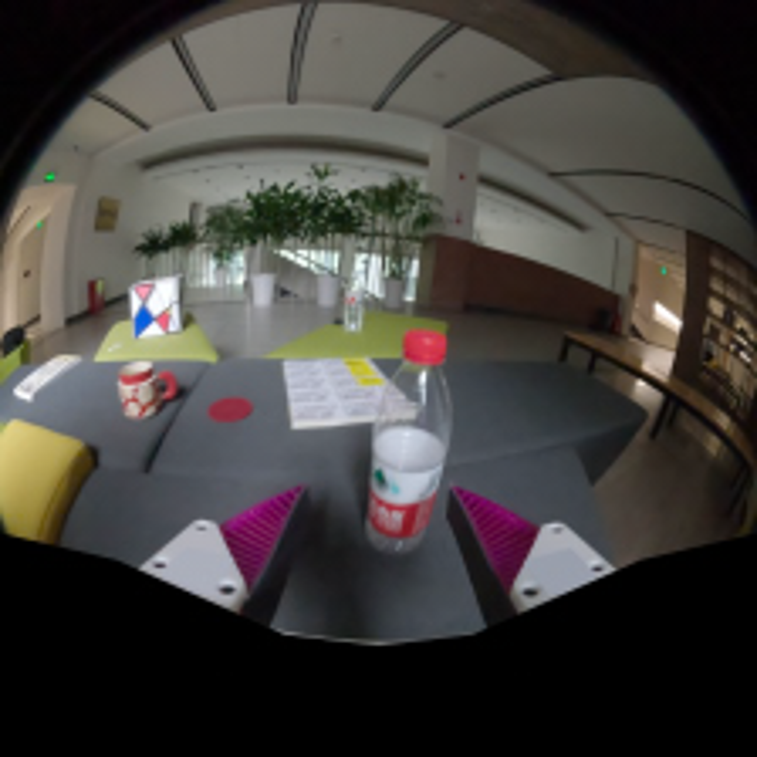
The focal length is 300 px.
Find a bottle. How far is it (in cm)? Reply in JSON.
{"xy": [413, 424], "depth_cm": 22.9}
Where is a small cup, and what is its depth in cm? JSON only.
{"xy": [140, 393], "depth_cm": 41.0}
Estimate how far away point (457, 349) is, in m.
2.78
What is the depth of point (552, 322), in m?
5.47
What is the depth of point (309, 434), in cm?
48.7
